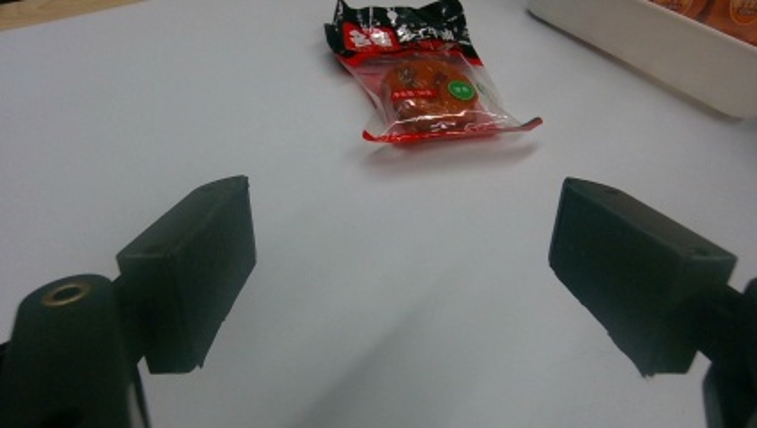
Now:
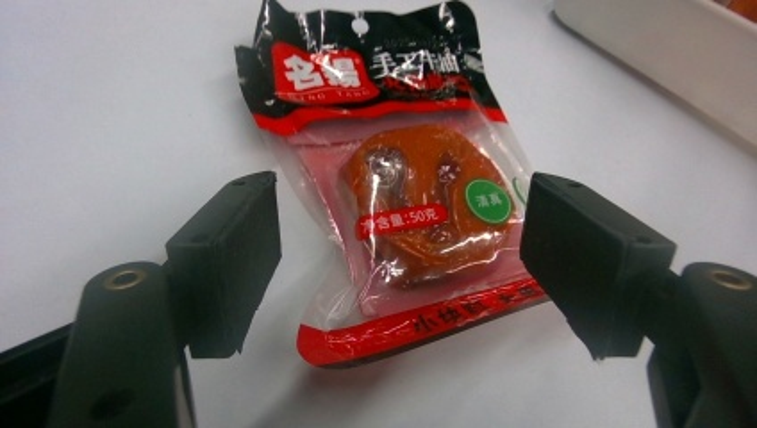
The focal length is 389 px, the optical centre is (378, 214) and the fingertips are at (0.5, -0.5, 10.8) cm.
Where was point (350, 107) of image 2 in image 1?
[386, 54]
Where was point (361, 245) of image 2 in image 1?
[392, 104]
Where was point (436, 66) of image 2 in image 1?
[439, 36]
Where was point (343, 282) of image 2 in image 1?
[382, 123]
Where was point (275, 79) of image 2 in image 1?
[345, 41]
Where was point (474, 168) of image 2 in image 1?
[454, 77]
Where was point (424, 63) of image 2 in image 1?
[431, 34]
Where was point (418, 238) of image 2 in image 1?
[421, 102]
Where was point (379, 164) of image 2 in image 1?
[402, 74]
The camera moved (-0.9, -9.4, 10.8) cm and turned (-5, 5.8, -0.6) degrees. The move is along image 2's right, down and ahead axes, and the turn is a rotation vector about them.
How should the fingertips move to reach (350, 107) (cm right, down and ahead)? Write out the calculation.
Match in image 1: (386, 54)
Lens distortion: small
Corrected for the turn = (386, 54) rotated by (5, -5.8, 0.6) degrees = (348, 12)
Shift in y = 12 - 107 = -95 px
Pixels from centre = 12 - 214 = -202 px
Depth = (focal length * move down - pixels from centre * move ahead) / shift = (389 * (-9.4) - (-202) * 10.8) / (-95) = (-3656.6 - (-2181.6)) / (-95) = -1475 / (-95) = 15.5 cm
Right of the camera = (x - centre x) * depth / focal length = (350 - 378) * 15.5 / 389 = -1.1 cm
Down from the camera = (y - centre y) * depth / focal length = (107 - 214) * 15.5 / 389 = -4.3 cm
From the fingertips = (right, down, depth) - fingertips = (-1.1, -4.3, 15.5) - (0.5, -0.5, 10.8) = (-1.6, -3.8, 4.7) cm
Would closing now pinch that exact spot? no
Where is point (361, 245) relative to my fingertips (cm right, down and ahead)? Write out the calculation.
Match in image 1: (392, 104)
Lens distortion: small
Corrected for the turn = (392, 104) rotated by (5, -5.8, 0.6) degrees = (354, 66)
Shift in y = 66 - 245 = -179 px
Pixels from centre = 66 - 214 = -148 px
Depth = (focal length * move down - pixels from centre * move ahead) / shift = (389 * (-9.4) - (-148) * 10.8) / (-179) = (-3656.6 - (-1598.4)) / (-179) = -2058.2 / (-179) = 11.5 cm
Right of the camera = (x - centre x) * depth / focal length = (361 - 378) * 11.5 / 389 = -0.5 cm
Down from the camera = (y - centre y) * depth / focal length = (245 - 214) * 11.5 / 389 = 0.9 cm
From the fingertips = (right, down, depth) - fingertips = (-0.5, 0.9, 11.5) - (0.5, -0.5, 10.8) = (-1.0, 1.4, 0.7) cm
Would closing now pinch that exact spot? maybe
